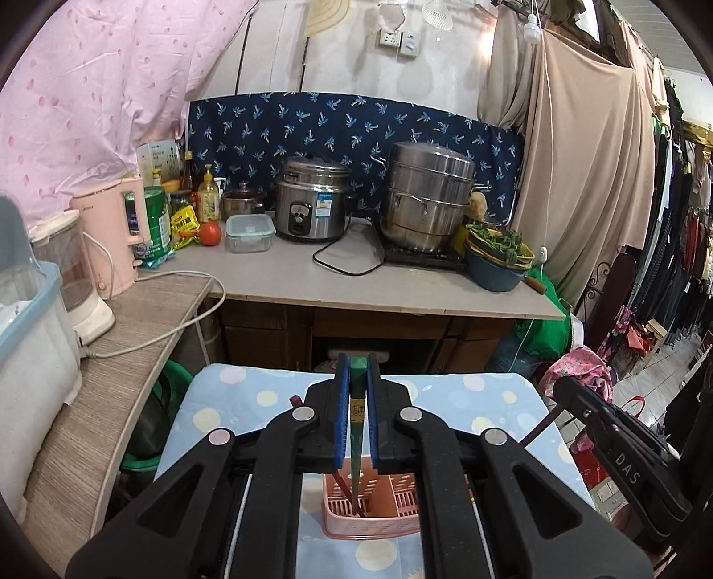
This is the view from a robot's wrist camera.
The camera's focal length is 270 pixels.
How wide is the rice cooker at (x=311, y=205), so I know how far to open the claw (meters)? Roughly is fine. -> Roughly 0.23 m.
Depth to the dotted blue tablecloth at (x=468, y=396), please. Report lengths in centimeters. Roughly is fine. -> About 45 cm from the camera.
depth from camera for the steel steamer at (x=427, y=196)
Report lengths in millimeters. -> Roughly 724 mm.
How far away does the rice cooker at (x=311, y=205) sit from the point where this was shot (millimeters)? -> The camera is 789 mm from the rice cooker at (x=311, y=205).
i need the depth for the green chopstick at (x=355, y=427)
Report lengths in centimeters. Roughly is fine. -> It's 11 cm away.
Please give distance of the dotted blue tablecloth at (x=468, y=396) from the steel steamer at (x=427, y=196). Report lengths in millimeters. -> approx 534 mm
